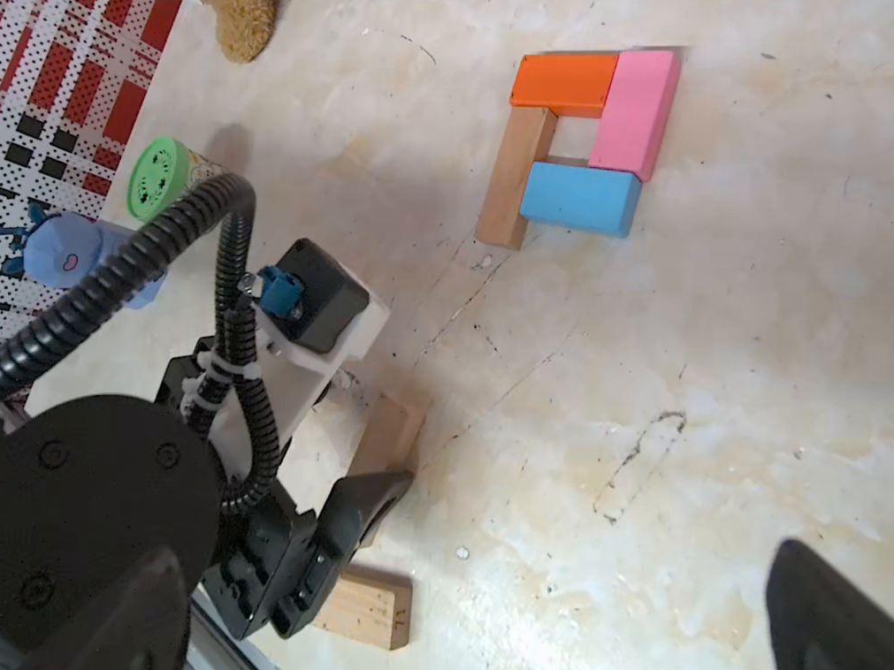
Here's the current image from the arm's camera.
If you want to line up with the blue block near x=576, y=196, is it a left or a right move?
right
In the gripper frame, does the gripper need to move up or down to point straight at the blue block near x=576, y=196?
down
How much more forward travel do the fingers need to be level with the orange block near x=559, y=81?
27.0 centimetres
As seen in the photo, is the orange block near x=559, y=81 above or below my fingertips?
above
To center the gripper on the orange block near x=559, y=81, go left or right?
right
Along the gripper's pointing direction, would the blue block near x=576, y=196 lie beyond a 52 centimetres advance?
no
